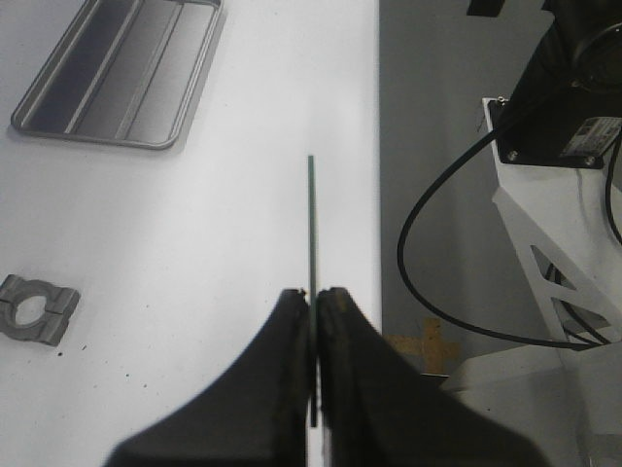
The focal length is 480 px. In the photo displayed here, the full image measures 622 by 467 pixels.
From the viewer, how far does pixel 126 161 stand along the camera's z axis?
415 millimetres

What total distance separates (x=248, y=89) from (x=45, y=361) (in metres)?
0.29

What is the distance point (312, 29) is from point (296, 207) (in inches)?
9.66

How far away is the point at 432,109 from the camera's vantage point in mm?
1555

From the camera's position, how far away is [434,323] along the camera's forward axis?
44.86 inches

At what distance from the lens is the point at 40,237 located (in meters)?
0.37

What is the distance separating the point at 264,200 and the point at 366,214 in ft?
0.28

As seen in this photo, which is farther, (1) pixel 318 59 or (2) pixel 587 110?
(1) pixel 318 59

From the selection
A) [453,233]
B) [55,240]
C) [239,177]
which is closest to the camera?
[55,240]

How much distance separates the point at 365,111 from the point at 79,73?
28.3 cm

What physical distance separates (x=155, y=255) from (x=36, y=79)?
22.6cm

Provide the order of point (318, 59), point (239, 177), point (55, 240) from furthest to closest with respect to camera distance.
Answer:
point (318, 59) → point (239, 177) → point (55, 240)

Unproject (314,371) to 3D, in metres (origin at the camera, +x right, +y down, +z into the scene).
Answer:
(0.001, 0.038, 0.114)

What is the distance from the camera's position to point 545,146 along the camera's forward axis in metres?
0.42

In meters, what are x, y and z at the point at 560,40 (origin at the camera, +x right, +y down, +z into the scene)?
(0.191, -0.132, 0.369)

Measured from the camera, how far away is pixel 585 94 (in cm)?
36.9

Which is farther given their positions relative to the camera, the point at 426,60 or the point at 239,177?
the point at 426,60

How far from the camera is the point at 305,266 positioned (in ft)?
1.21

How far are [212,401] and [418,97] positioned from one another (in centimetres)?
161.0

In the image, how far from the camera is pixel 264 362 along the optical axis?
0.09 meters

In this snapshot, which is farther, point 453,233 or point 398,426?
point 453,233

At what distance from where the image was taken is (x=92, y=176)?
404 mm

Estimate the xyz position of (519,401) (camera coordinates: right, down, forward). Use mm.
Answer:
(290, 264, 672)
